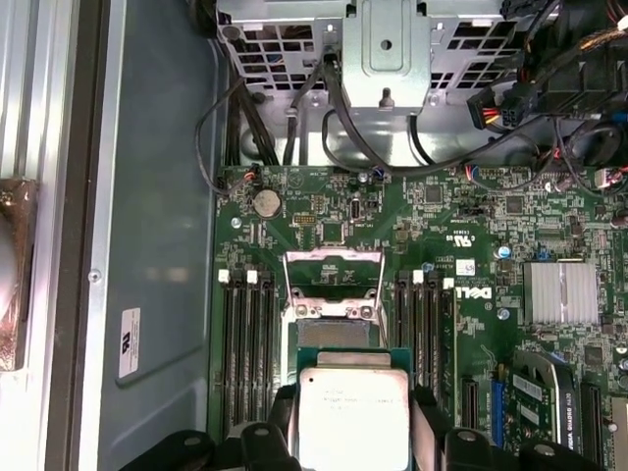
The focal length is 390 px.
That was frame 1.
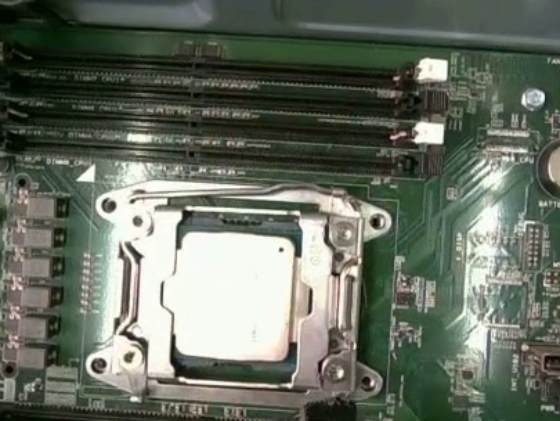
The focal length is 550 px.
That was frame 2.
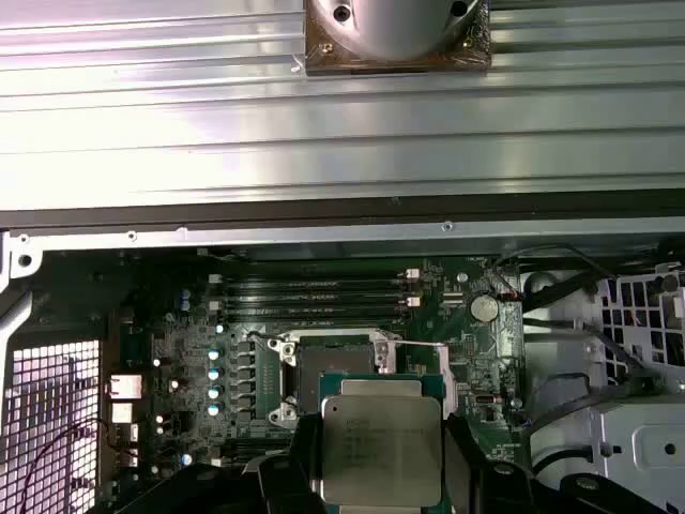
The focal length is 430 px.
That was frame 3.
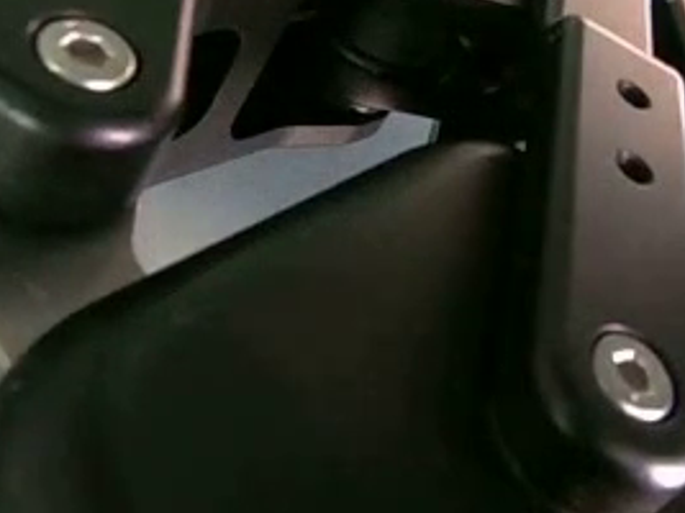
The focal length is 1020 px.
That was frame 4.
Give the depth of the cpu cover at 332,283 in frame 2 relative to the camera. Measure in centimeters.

Approx. 18.4 cm

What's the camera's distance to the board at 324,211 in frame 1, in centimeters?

Approx. 29.0 cm

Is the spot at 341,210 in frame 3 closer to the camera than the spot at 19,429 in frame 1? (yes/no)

Yes

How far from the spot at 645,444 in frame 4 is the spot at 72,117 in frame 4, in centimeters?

Approx. 4.5 cm

